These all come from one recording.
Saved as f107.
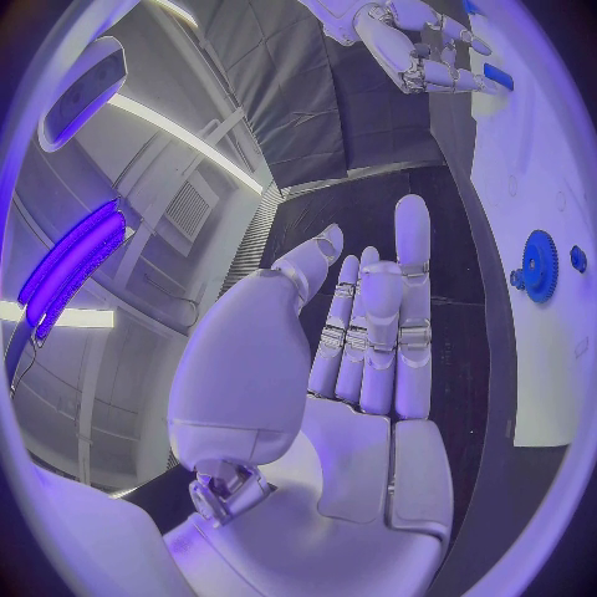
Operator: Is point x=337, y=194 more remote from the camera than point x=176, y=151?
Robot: No.
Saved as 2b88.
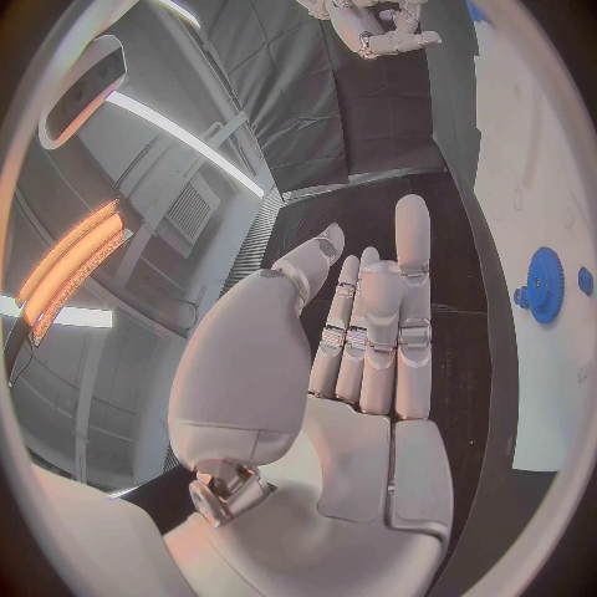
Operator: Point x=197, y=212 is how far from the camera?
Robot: I'd estimate 5.2 feet.
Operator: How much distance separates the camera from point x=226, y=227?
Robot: Close to 5.9 feet.
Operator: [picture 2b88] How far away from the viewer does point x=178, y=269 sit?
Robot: Approximately 4.8 feet.
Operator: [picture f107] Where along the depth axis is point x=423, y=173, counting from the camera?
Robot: The depth is 2.6 feet.
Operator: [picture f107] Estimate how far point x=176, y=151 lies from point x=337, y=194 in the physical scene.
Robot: I get 5.6 feet.
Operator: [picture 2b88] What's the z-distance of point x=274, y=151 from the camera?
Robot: Somewhere near 3.3 feet.
